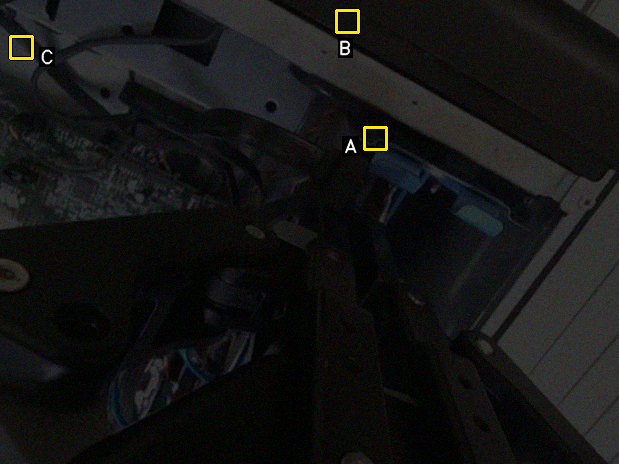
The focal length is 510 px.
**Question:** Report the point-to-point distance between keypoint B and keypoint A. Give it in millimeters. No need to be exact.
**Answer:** about 38 mm

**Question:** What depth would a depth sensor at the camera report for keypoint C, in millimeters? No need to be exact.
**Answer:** about 292 mm

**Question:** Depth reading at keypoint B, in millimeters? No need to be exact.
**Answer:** about 133 mm

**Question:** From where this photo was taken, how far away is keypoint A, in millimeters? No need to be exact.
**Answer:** about 159 mm

